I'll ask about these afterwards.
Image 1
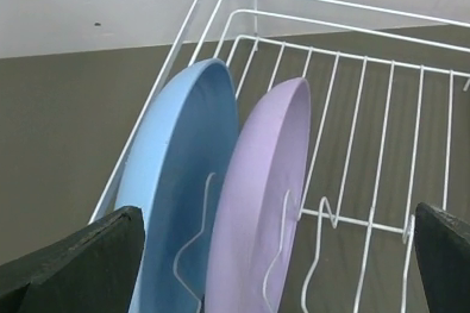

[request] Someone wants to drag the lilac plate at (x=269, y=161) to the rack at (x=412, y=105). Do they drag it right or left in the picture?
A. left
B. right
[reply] B.
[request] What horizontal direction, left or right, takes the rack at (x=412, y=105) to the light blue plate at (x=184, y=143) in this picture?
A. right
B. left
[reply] B.
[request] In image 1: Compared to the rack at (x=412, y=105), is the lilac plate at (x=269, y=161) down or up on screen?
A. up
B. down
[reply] B.
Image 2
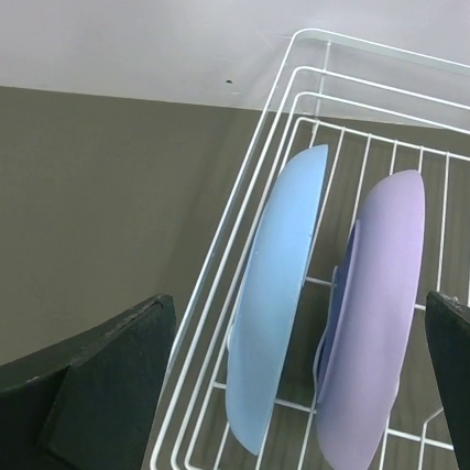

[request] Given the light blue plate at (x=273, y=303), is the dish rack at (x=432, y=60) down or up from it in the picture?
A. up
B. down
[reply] A.
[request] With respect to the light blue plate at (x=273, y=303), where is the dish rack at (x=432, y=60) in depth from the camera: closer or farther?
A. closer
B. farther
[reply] B.
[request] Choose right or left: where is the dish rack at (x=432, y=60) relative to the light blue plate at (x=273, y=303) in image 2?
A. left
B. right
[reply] B.
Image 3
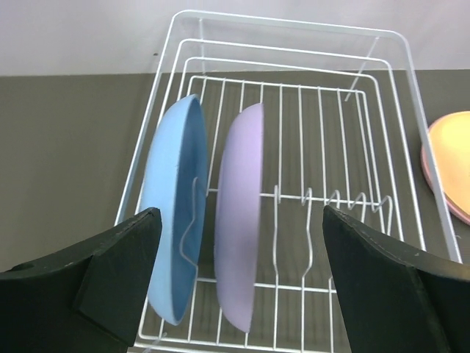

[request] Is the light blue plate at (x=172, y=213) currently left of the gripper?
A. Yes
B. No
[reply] A.
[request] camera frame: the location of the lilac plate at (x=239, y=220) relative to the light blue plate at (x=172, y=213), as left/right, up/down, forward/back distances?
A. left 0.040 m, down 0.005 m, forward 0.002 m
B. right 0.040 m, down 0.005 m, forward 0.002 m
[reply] B.
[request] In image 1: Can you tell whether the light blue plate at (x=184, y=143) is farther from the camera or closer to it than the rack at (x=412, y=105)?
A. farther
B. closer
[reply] B.
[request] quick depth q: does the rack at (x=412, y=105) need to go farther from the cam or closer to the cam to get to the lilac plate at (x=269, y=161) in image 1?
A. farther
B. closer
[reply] B.
